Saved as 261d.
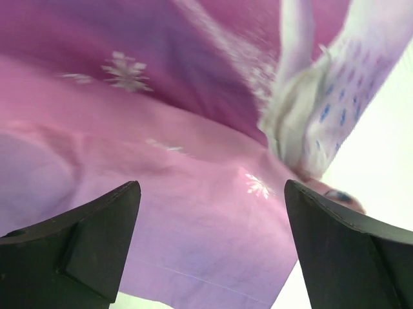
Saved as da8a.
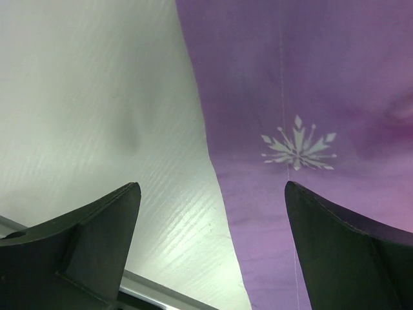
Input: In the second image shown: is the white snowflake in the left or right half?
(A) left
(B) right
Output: B
